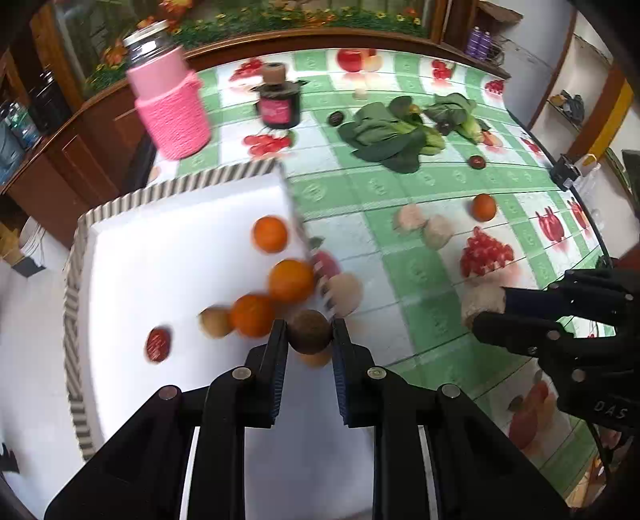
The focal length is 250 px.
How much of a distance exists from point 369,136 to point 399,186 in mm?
76

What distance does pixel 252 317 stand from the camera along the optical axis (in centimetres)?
15.8

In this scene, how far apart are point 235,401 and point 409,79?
546mm

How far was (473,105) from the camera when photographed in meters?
0.300

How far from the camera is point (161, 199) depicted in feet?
0.669

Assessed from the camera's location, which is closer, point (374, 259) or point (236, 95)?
point (374, 259)

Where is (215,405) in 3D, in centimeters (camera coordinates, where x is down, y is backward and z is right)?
(4.3, -6.1, -2.8)

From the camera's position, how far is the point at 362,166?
261mm

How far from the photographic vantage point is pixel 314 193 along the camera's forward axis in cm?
24.2

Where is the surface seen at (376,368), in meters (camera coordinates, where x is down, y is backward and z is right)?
(0.038, -0.080, 0.024)

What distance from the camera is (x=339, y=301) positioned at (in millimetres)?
194

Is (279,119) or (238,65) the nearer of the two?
(279,119)

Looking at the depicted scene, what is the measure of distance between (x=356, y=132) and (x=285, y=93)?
0.331 ft

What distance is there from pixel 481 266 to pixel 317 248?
170 millimetres

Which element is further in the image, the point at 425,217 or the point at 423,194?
the point at 423,194

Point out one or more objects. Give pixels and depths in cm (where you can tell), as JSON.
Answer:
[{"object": "round brown fruit", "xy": [309, 331], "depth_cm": 10.8}, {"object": "white striped-rim tray", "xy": [72, 319]}]

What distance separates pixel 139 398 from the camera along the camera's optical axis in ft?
0.463

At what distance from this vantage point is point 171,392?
0.211 feet
